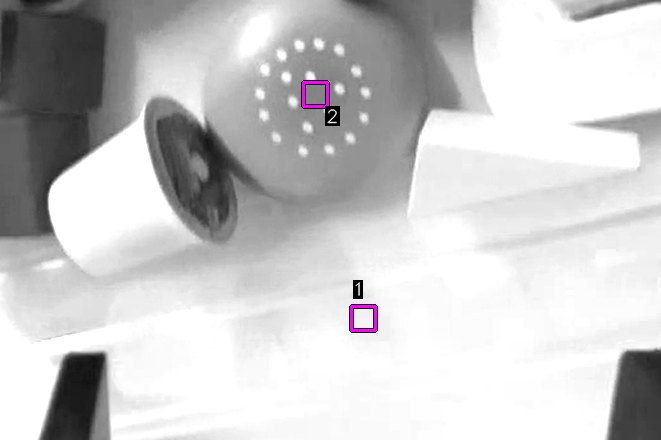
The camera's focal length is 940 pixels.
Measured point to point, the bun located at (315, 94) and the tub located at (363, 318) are 9 cm apart.
